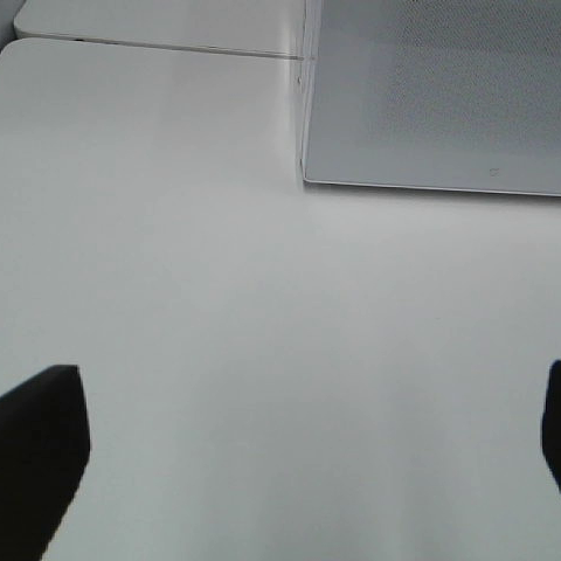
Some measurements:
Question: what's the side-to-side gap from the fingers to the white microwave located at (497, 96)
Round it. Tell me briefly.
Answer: Approximately 15 cm right.

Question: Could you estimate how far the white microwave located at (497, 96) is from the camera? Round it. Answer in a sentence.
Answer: I'd estimate 46 cm.

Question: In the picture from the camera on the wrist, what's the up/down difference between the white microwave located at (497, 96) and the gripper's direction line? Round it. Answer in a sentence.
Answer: Nudge it 3 cm up.

